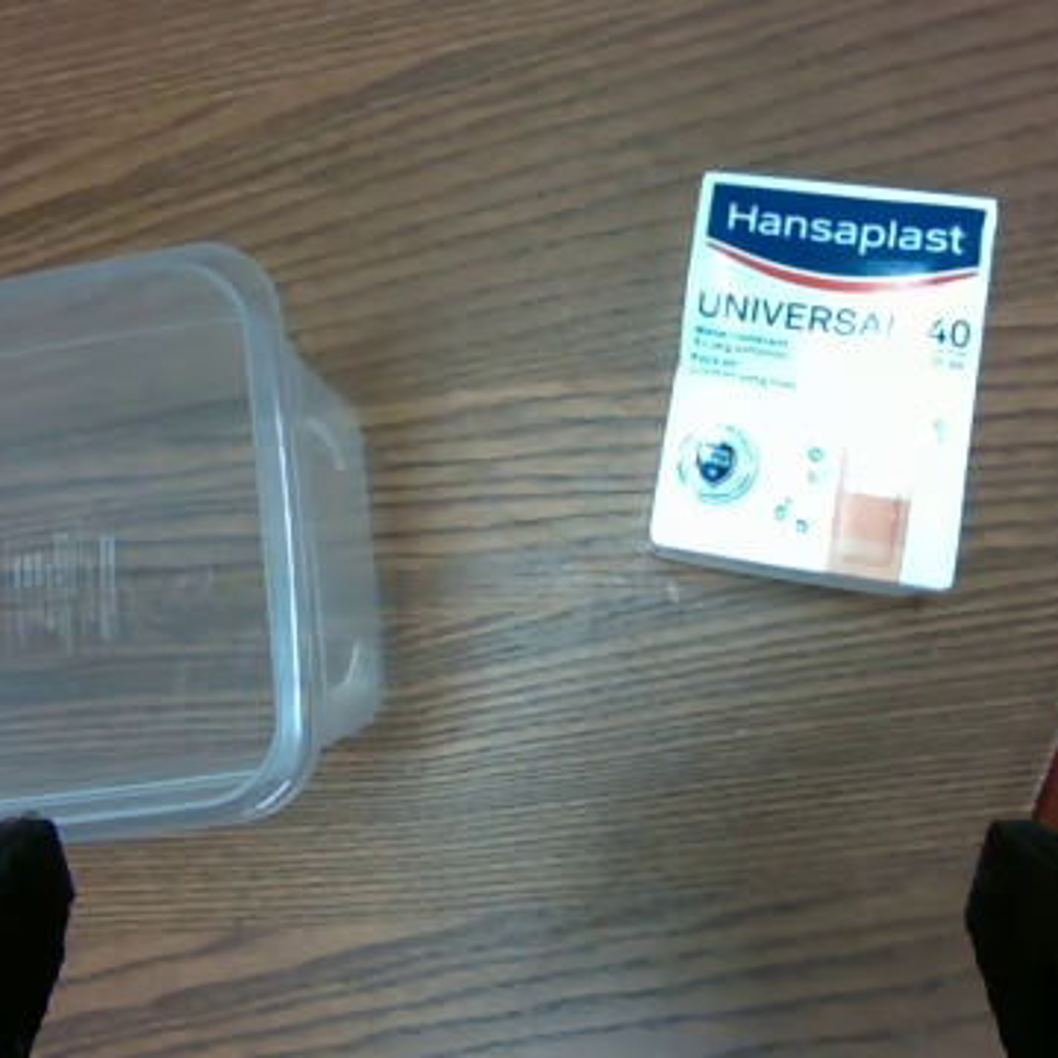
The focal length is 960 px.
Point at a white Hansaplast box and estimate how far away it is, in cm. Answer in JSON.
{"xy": [824, 386], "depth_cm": 25.7}
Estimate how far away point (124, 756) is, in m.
0.31
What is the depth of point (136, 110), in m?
0.34
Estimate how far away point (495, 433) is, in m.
0.31
